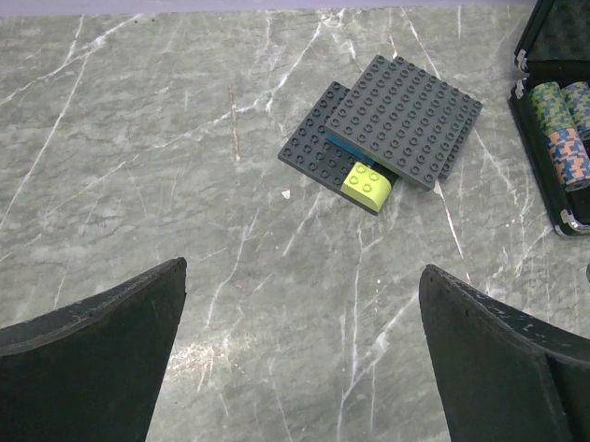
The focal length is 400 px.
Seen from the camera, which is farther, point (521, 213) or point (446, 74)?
point (446, 74)

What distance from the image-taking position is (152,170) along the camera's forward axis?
1.445 ft

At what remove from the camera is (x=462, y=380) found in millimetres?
102

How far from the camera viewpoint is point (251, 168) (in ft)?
1.482

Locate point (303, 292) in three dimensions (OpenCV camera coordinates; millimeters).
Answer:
(9, 72, 407)

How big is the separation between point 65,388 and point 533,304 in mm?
462

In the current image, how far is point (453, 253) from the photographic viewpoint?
0.436 meters

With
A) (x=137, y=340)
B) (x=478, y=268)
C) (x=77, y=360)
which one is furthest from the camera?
(x=478, y=268)

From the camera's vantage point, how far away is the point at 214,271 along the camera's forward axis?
407 millimetres

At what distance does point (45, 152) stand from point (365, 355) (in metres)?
0.391

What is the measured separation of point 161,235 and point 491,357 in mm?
375

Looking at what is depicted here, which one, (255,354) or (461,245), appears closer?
(255,354)

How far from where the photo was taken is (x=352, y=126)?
0.422m

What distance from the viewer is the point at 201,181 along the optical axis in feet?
1.446

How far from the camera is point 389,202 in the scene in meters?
0.452

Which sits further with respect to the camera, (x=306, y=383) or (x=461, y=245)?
(x=461, y=245)

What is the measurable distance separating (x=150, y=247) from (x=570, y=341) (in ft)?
1.275

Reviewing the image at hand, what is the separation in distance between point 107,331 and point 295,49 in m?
0.491

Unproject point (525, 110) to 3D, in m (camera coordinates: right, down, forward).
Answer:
(0.289, -0.139, 0.489)

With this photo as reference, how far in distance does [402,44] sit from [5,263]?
1.724ft

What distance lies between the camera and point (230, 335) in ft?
1.267

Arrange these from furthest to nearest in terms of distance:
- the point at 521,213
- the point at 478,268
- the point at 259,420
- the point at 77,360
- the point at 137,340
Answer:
the point at 521,213
the point at 478,268
the point at 259,420
the point at 137,340
the point at 77,360

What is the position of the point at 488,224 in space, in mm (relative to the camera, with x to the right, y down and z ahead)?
(224, 4, 453)
